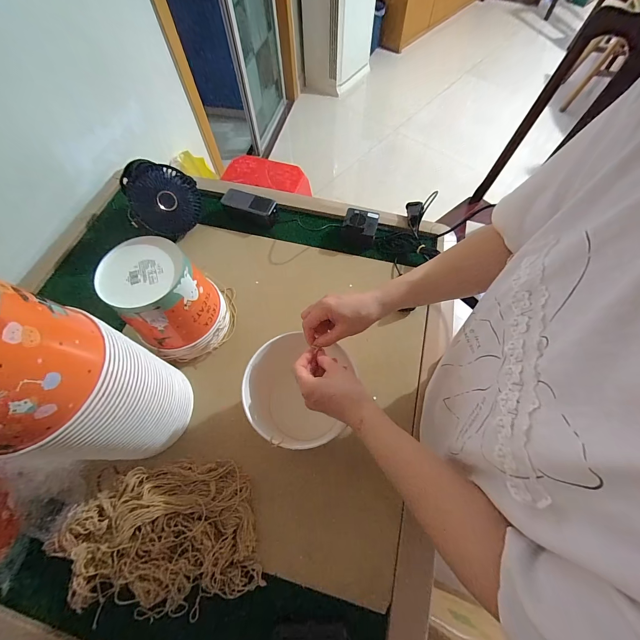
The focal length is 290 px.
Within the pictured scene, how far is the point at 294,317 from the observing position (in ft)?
2.13

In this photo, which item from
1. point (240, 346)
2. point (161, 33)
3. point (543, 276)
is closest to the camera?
point (543, 276)

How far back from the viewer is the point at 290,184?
1.05 m

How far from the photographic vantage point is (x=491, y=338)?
0.30m

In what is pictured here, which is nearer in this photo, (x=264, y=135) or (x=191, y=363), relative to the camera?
(x=191, y=363)

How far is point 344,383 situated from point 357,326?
3.40 inches

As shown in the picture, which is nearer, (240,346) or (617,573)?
(617,573)

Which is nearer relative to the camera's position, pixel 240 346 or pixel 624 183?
pixel 624 183

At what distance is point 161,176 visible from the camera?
657 millimetres

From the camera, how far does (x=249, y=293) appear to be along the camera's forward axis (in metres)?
0.64

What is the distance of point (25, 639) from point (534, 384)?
2.309 feet

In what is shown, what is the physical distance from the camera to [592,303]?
0.664 feet

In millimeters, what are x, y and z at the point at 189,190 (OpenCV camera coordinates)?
(-305, -304, 683)

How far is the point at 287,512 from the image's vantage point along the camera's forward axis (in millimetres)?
447

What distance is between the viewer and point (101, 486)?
0.47 meters

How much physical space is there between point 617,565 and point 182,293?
1.639 feet

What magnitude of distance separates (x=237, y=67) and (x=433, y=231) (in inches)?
76.87

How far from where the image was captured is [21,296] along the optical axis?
259 mm

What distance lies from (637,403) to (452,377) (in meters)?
0.22

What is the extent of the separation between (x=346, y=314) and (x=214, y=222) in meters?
0.50

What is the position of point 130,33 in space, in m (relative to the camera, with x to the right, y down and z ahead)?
(-0.679, -1.025, 1.040)

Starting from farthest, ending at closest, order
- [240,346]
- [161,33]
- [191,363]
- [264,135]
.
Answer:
[264,135] > [161,33] > [240,346] > [191,363]

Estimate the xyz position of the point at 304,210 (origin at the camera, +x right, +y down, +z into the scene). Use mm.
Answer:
(-39, -275, 731)
